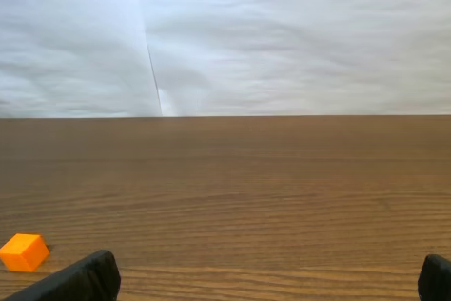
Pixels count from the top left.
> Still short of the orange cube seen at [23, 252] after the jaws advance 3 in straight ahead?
Yes.
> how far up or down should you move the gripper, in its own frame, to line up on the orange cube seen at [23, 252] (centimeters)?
Move 13.8 cm down.
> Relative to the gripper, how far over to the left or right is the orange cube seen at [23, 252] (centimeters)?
About 24.4 cm to the left.
